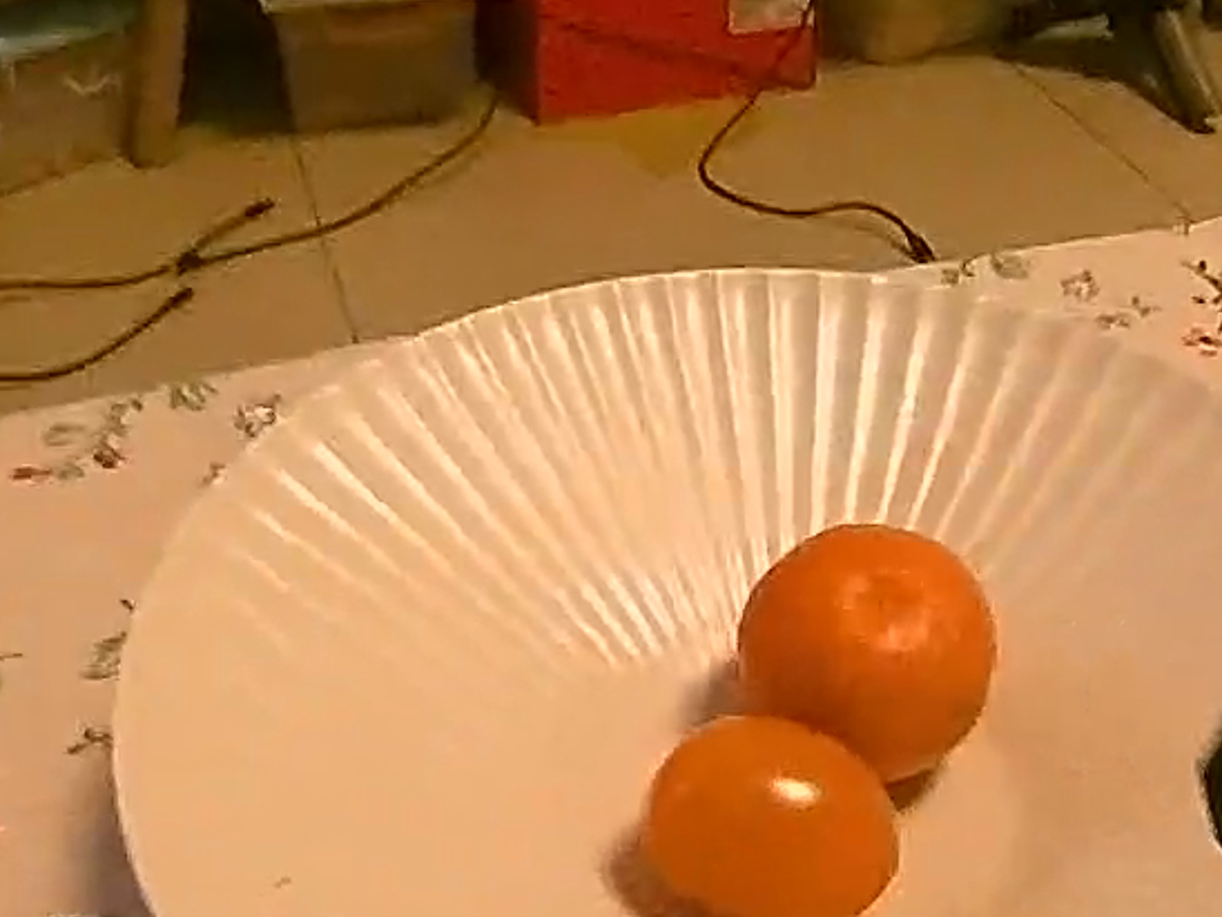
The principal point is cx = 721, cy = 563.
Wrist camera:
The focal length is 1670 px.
> In cm, what is the displacement from the camera's optical center to the smooth orange persimmon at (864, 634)? Use the axes x right, y down, z forward.
(3.1, 1.0, 25.2)
